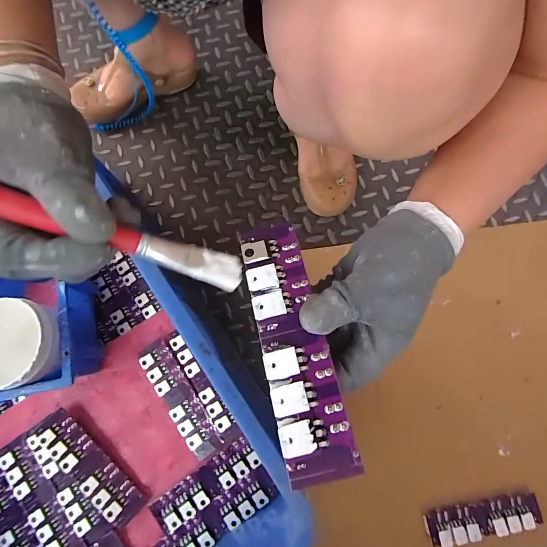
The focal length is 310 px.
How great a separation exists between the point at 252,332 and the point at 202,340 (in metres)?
0.20

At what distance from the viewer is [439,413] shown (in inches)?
18.89

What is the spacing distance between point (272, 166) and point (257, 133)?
73 millimetres

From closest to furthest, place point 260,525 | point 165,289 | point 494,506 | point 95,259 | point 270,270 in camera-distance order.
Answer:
point 95,259 < point 270,270 < point 165,289 < point 260,525 < point 494,506

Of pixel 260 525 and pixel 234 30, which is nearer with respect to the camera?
pixel 260 525

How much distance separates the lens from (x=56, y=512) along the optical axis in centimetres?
37.9

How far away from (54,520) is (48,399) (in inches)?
5.48

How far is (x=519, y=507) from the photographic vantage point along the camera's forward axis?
1.423ft

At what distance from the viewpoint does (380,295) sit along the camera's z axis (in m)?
0.19

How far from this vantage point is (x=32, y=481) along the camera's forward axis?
1.264 ft

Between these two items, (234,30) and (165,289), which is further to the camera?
(234,30)

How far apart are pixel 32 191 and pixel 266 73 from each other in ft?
1.91

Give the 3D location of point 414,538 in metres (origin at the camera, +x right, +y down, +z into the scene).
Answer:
(0.194, 0.366, 0.434)

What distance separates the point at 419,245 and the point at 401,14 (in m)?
0.12

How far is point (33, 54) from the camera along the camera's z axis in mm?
206

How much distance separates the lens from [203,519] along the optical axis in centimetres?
37.3

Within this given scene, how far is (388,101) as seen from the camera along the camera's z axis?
176 millimetres

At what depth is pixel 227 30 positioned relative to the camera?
0.64m

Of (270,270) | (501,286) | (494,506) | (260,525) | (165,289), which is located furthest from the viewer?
(501,286)

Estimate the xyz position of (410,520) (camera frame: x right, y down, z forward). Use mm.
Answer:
(192, 346, 440)

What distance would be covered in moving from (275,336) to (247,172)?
0.44 metres

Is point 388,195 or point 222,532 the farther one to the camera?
point 388,195

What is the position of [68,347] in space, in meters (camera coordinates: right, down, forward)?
(-0.232, 0.084, 0.357)
